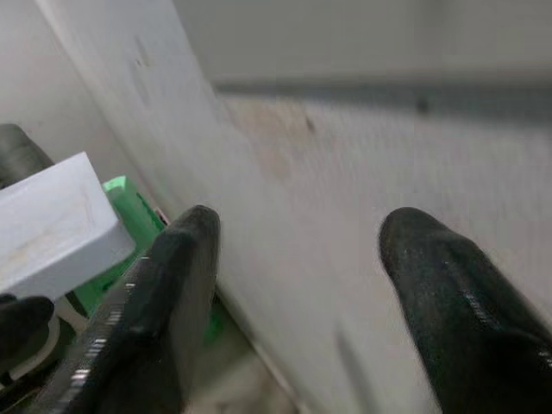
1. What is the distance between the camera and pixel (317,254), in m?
0.19 meters.
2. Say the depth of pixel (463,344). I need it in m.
0.06 meters.
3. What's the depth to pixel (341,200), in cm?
14 centimeters.
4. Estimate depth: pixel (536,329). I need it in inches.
2 inches.
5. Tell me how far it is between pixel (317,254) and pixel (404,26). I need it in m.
0.14 meters.
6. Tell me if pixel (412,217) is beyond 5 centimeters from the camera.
Yes.
